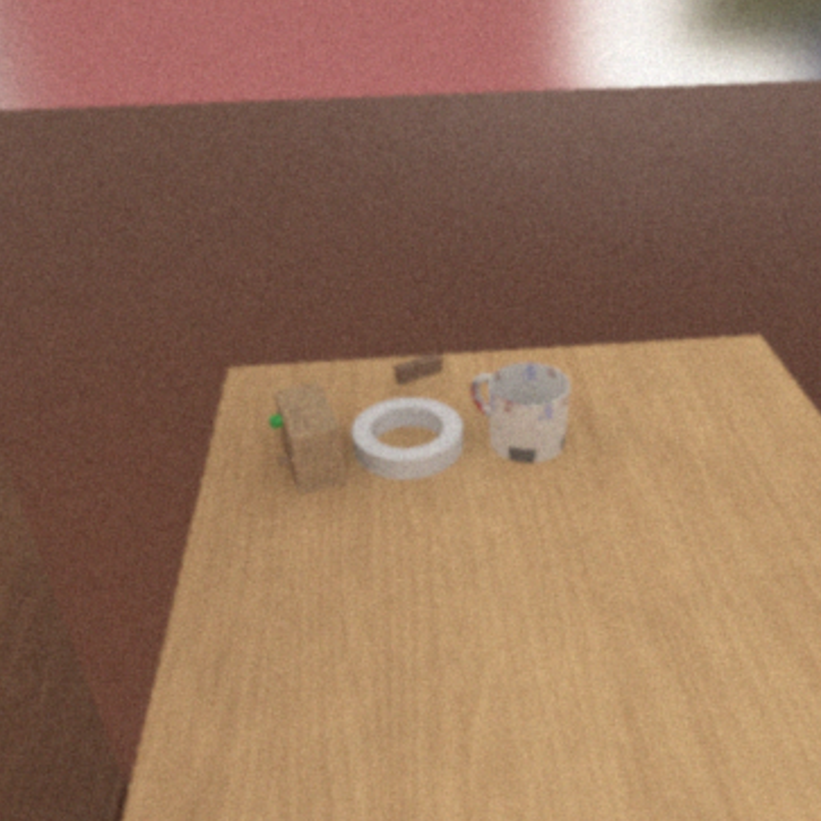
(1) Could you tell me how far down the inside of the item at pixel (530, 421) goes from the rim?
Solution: approx. 2.5 inches
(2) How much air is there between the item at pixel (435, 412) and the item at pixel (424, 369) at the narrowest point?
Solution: approx. 2.6 inches
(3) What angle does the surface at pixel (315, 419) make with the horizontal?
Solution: approx. 0 deg
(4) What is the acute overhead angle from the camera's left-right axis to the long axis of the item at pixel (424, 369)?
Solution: approx. 28 deg
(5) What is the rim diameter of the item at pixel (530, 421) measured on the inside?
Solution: approx. 3.2 inches
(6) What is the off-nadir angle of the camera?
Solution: approx. 57 deg
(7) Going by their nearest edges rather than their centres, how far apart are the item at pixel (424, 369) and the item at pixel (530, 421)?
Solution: approx. 4.2 inches
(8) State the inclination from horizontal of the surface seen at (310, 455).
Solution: approx. 90 deg
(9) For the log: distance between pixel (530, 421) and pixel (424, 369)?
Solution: approx. 8.3 inches
